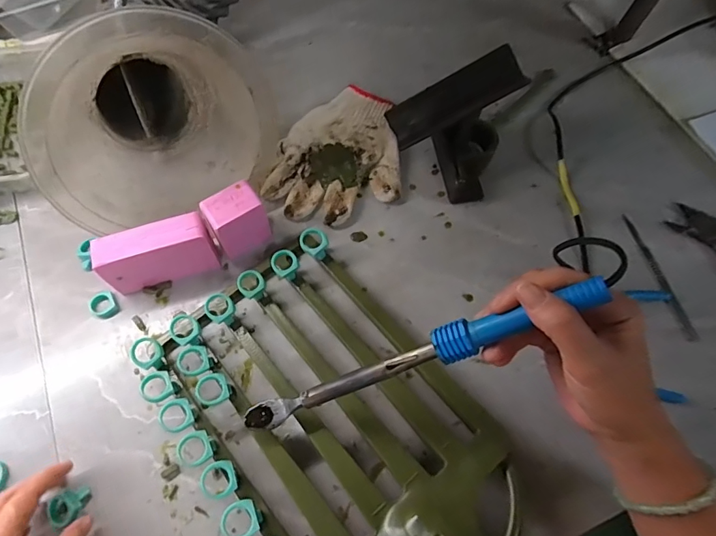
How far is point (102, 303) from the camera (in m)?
0.47
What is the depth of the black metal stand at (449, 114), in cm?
48.2
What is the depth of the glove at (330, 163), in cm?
53.4
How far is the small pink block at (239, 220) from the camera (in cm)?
47.0
